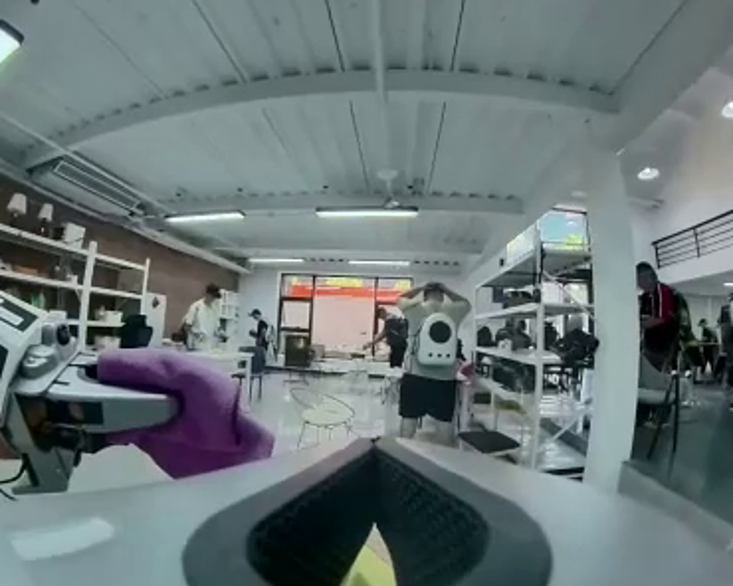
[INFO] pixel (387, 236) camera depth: 4.88 metres
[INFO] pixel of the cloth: (199, 414)
